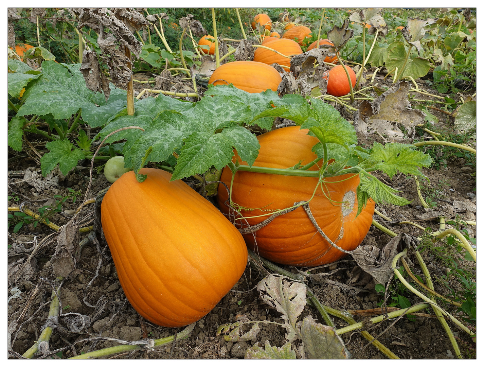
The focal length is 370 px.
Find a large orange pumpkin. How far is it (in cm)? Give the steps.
Location: (170, 248)
Edges: (122, 175), (211, 309)
Apparent span = sqrt((211 - 122)^2 + (309 - 175)^2) = 161 px
Physical span ≈ 37.3 cm
Distance = focal length * physical span / apparent span = 370 * 37.3 / 161 = 85.7 cm
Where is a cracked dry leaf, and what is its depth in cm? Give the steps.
Location: (390, 112)
Edges: (356, 124), (421, 110)
Apparent span = sqrt((421 - 356)^2 + (124 - 110)^2) = 66 px
Physical span ≈ 21.9 cm
Distance = focal length * physical span / apparent span = 370 * 21.9 / 66 = 122.8 cm
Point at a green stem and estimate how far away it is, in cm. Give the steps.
Location: (135, 347)
Edges: (68, 358), (191, 332)
Apparent span = sqrt((191 - 68)^2 + (358 - 332)^2) = 126 px
Physical span ≈ 27.9 cm
Distance = focal length * physical span / apparent span = 370 * 27.9 / 126 = 81.9 cm
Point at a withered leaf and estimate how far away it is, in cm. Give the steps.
Location: (382, 256)
Edges: (361, 268), (416, 238)
Apparent span = sqrt((416 - 361)^2 + (268 - 238)^2) = 63 px
Physical span ≈ 17.3 cm
Distance = focal length * physical span / apparent span = 370 * 17.3 / 63 = 101.6 cm
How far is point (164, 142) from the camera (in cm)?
78.6
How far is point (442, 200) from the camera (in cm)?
132.1
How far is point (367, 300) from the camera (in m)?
0.978
